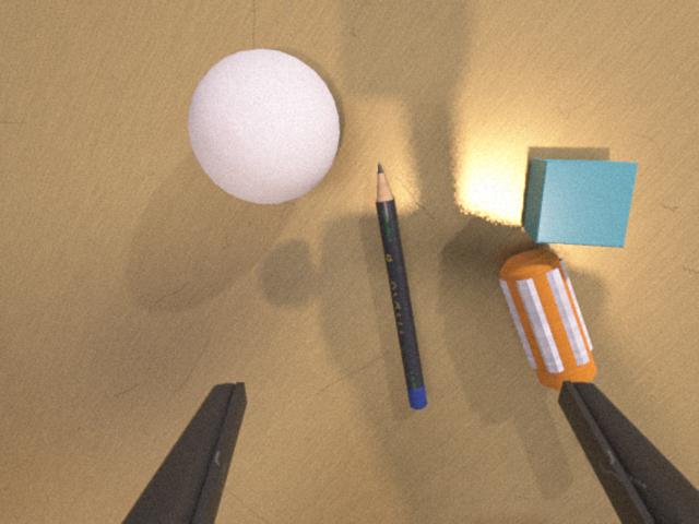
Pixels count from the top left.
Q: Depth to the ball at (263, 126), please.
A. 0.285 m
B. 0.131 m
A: B.
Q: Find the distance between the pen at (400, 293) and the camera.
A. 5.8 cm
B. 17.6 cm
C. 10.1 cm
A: B.
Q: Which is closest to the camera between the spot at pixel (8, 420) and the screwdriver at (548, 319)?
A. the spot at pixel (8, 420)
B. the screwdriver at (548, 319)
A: B.
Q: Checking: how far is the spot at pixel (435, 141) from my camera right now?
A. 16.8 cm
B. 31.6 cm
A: A.
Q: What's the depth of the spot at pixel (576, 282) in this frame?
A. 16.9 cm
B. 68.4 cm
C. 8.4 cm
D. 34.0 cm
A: A.
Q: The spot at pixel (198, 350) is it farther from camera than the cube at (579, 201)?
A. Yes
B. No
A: A.
